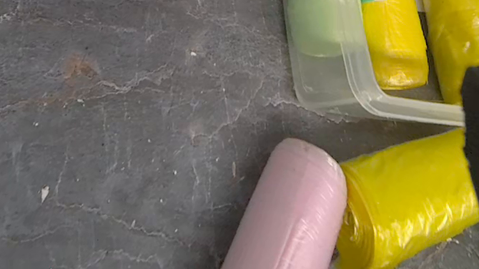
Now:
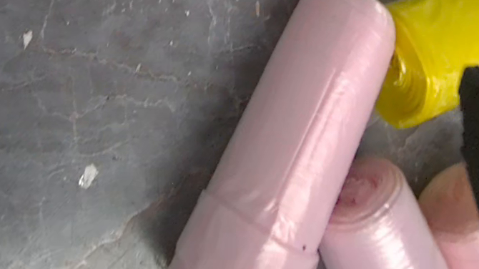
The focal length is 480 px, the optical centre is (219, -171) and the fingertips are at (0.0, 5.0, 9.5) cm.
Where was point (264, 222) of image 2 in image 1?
out of view
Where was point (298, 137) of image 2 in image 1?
out of view
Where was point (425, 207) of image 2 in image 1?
out of view
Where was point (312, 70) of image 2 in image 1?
[278, 218]
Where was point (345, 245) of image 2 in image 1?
out of view
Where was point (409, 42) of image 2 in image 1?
[358, 196]
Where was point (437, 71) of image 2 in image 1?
[382, 221]
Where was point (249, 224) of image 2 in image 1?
out of view
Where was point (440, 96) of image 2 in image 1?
[386, 245]
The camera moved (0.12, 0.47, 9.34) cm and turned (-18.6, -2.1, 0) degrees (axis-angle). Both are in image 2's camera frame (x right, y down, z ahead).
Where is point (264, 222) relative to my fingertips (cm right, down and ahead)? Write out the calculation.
Match in image 1: out of view, so can't triangulate
Depth ≈ 18.0 cm
Right of the camera ≈ 1.7 cm
Down from the camera ≈ 13.8 cm
From the fingertips = (right, down, depth) - fingertips = (1.7, 13.8, 18.0) - (0.0, 5.0, 9.5) = (1.7, 8.8, 8.5) cm
Is that point where the fingertips would close? no
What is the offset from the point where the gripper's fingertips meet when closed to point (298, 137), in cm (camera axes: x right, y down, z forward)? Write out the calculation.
Match in image 1: out of view, so can't triangulate
Depth ≈ 19.6 cm
Right of the camera ≈ 3.2 cm
Down from the camera ≈ 11.8 cm
From the fingertips = (right, down, depth) - fingertips = (3.2, 11.8, 19.6) - (0.0, 5.0, 9.5) = (3.2, 6.8, 10.1) cm
Is that point where the fingertips would close? no
